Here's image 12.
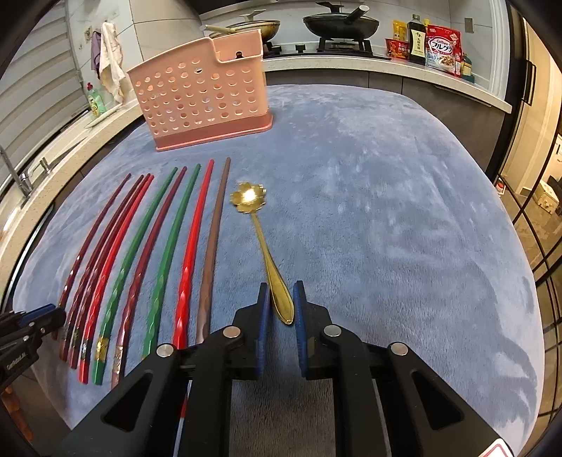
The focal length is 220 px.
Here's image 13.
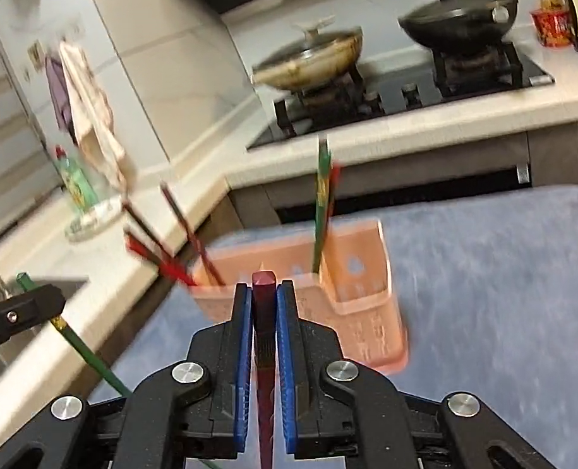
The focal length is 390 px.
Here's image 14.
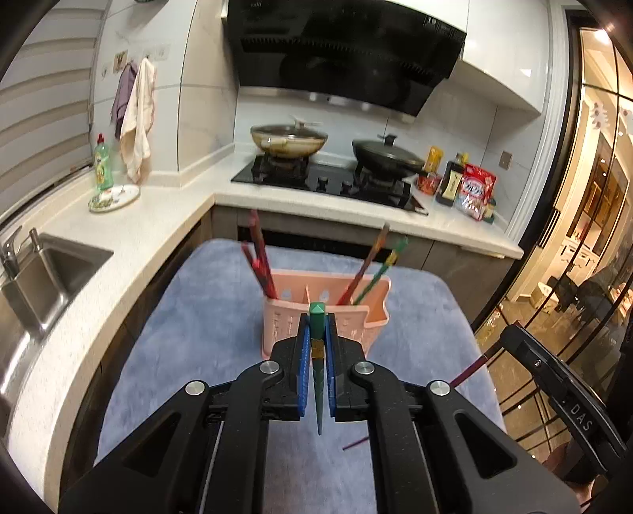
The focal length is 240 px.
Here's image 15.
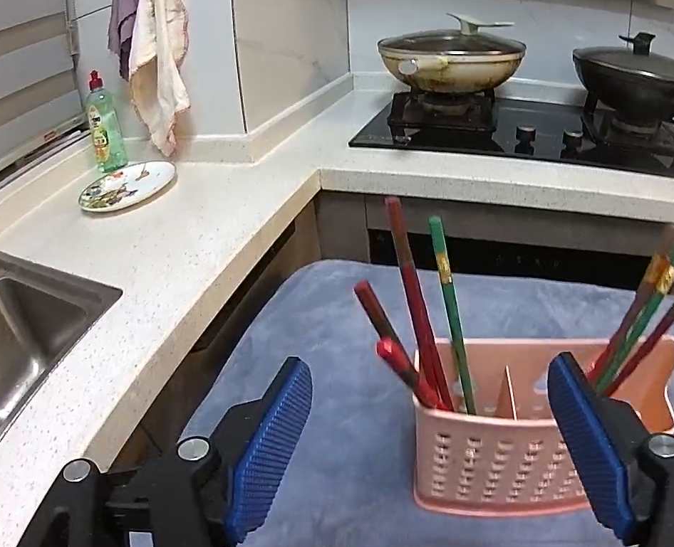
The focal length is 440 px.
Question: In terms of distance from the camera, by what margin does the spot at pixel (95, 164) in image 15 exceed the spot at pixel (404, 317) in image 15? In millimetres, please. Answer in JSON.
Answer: {"estimate_mm": 405}

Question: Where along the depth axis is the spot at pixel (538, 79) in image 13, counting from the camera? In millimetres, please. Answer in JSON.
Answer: {"estimate_mm": 656}

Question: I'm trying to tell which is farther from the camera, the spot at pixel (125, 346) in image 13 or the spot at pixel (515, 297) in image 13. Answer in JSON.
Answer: {"estimate": "spot at pixel (125, 346) in image 13"}

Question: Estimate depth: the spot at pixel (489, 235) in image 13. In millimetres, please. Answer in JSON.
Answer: {"estimate_mm": 479}

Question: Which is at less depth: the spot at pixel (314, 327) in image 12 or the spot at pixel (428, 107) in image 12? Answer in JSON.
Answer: {"estimate": "spot at pixel (314, 327) in image 12"}

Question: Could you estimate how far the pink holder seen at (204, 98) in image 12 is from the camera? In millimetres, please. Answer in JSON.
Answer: {"estimate_mm": 223}

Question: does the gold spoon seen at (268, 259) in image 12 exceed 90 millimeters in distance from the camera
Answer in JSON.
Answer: {"estimate": true}

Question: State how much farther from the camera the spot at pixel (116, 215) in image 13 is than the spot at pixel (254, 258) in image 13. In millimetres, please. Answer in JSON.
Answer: {"estimate_mm": 521}

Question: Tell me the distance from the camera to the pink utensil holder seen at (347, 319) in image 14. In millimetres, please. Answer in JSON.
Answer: {"estimate_mm": 316}

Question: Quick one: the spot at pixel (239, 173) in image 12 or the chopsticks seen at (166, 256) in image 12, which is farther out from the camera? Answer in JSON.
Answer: {"estimate": "spot at pixel (239, 173) in image 12"}

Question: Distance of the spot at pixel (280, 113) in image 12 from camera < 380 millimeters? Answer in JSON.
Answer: {"estimate": true}

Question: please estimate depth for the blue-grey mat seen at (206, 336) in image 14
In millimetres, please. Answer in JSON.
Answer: {"estimate_mm": 376}

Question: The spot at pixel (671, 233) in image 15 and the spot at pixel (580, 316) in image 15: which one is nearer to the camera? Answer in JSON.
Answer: {"estimate": "spot at pixel (671, 233) in image 15"}

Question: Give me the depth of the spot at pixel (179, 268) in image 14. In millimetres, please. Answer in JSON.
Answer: {"estimate_mm": 553}

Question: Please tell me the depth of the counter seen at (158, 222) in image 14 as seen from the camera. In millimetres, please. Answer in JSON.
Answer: {"estimate_mm": 532}

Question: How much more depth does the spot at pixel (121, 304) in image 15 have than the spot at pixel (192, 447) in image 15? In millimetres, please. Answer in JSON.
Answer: {"estimate_mm": 401}

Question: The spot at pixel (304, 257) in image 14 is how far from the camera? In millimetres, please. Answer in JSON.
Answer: {"estimate_mm": 614}

